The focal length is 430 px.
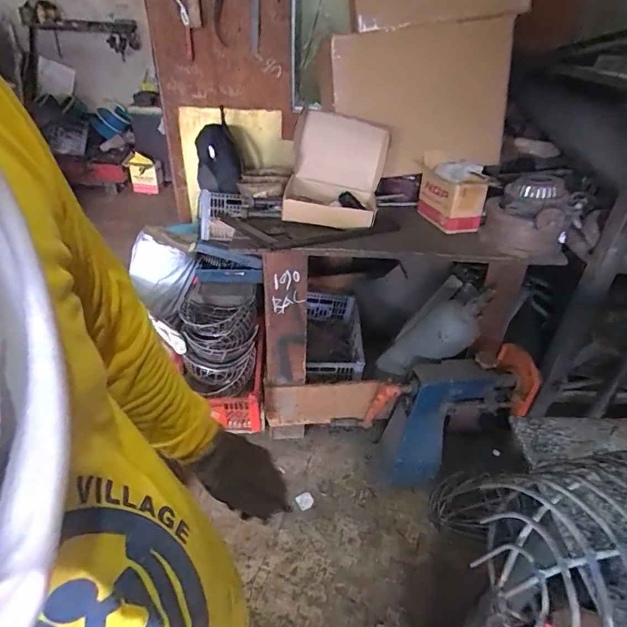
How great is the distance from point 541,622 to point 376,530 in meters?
1.08

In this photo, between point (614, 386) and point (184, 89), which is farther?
point (184, 89)

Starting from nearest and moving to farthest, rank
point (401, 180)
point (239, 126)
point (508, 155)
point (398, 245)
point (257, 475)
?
1. point (257, 475)
2. point (398, 245)
3. point (401, 180)
4. point (508, 155)
5. point (239, 126)

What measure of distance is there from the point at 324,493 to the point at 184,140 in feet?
5.48

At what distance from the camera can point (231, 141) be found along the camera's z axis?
1.75 m

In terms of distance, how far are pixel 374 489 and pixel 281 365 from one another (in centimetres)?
50.0

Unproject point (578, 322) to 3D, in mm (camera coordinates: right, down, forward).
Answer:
(772, 25, 1262)

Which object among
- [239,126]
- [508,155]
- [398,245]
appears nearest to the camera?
[398,245]

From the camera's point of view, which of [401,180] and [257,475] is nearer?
[257,475]

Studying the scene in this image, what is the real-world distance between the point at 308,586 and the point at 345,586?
102 millimetres

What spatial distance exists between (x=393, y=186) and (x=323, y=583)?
1.25 m

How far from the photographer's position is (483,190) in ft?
4.00

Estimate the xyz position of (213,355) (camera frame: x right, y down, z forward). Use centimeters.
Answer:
(-33.5, 14.0, 144.9)

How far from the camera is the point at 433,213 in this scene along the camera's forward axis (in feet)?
4.44

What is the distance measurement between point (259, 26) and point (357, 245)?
1216 mm

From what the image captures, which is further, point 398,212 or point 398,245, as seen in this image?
point 398,212

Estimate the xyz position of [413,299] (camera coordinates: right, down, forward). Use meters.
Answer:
(0.427, -0.058, 1.853)

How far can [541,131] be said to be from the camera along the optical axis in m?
1.64

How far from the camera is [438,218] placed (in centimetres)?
134.1

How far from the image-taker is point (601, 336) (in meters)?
1.25

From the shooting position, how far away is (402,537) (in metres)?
1.28

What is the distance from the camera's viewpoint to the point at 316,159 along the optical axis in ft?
4.49

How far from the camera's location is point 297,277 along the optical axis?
1212mm
